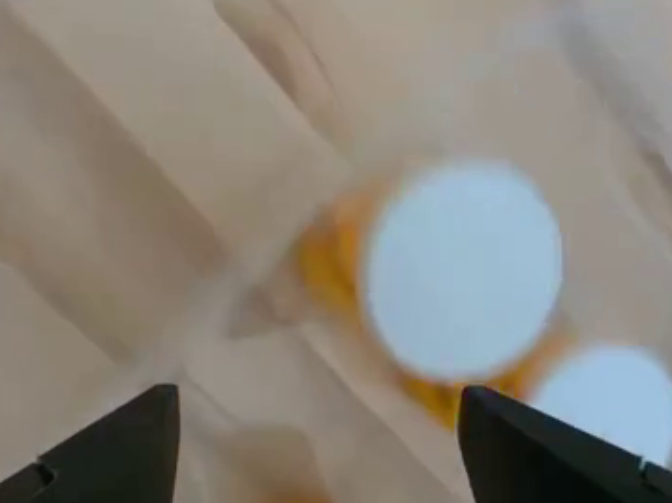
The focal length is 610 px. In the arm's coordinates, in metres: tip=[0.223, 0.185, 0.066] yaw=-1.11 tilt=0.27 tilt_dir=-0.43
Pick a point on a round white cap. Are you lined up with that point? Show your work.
Round white cap: pixel (609, 393)
Where the gripper would land: (248, 316)
Gap right in the image ≈ 0.070 m
Gap up in the image ≈ -0.006 m
Image right, in the arm's axes = (cos(yaw), sin(yaw)) = (cos(-1.11), sin(-1.11)) = (0.445, -0.896)
Image up, in the arm's axes = (-sin(yaw), cos(yaw)) = (0.896, 0.445)
Move = gap right × image right + gap up × image up = 0.070 × (0.445, -0.896) + (-0.006) × (0.896, 0.445) = (0.026, -0.065) m
New position = tip + move = (0.223, 0.185) + (0.026, -0.065) = (0.249, 0.120) m
Distance to move = √(0.026² + (-0.065)²) = 0.070 m
Lined up (within 0.02 m)? 0.070 ≥ 0.02, so no
